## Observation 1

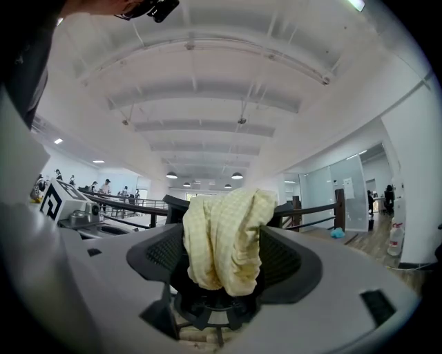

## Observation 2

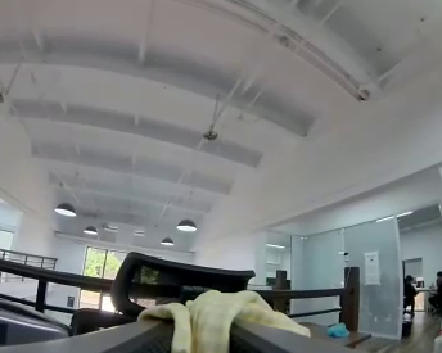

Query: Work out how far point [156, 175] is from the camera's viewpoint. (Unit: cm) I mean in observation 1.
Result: 564 cm.
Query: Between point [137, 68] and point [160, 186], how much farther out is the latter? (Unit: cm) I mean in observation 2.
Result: 267 cm.
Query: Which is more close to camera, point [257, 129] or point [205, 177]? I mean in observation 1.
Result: Point [257, 129].
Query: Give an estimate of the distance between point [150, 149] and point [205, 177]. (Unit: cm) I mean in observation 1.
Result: 359 cm.
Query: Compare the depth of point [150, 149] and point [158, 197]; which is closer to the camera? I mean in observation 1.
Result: Point [150, 149].
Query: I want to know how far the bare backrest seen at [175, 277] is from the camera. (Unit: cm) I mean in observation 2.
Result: 34 cm.
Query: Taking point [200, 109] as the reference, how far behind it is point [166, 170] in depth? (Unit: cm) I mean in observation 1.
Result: 349 cm.
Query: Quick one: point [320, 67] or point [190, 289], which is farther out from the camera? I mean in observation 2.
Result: Point [320, 67].
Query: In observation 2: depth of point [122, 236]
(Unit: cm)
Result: 578 cm.
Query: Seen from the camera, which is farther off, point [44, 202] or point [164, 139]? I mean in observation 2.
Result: Point [44, 202].
